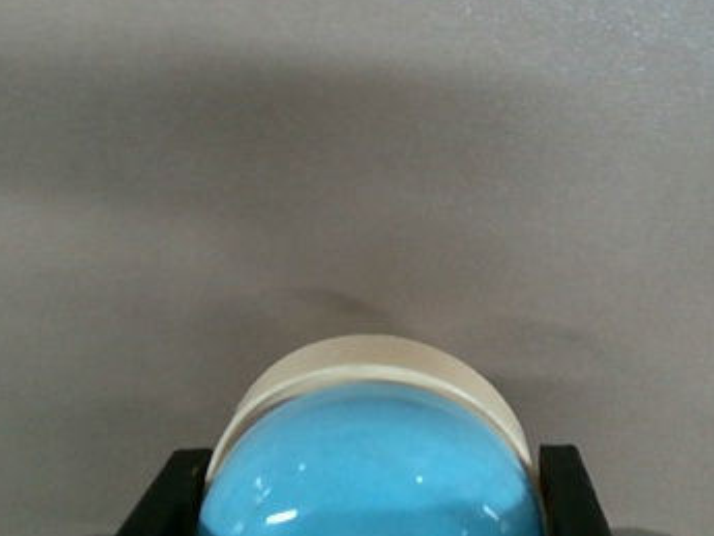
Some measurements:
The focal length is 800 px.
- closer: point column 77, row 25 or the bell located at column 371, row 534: The bell located at column 371, row 534
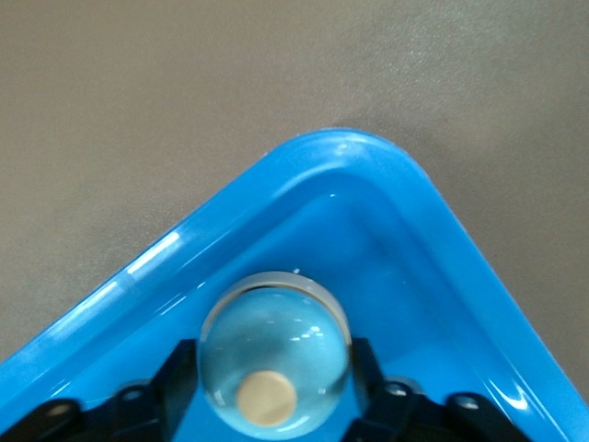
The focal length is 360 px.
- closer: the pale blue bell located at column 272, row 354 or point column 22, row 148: The pale blue bell located at column 272, row 354
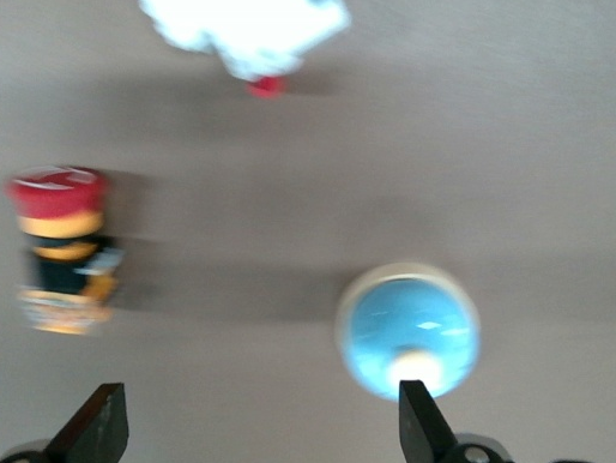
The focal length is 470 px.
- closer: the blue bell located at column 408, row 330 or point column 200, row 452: The blue bell located at column 408, row 330
